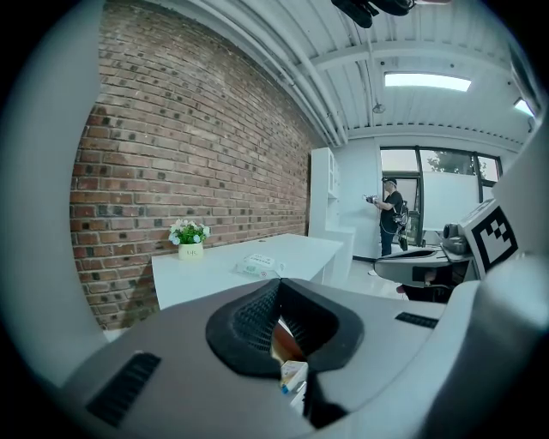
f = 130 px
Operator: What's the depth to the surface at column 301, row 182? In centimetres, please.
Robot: 165.3 centimetres
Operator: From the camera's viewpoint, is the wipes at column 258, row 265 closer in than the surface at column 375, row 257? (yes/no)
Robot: Yes
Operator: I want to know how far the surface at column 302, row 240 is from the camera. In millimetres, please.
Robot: 1108 millimetres
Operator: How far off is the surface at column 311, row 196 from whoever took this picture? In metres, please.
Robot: 1.739 metres
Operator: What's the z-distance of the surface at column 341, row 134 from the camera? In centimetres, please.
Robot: 204.0 centimetres
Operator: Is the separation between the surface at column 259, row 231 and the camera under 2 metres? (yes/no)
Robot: Yes
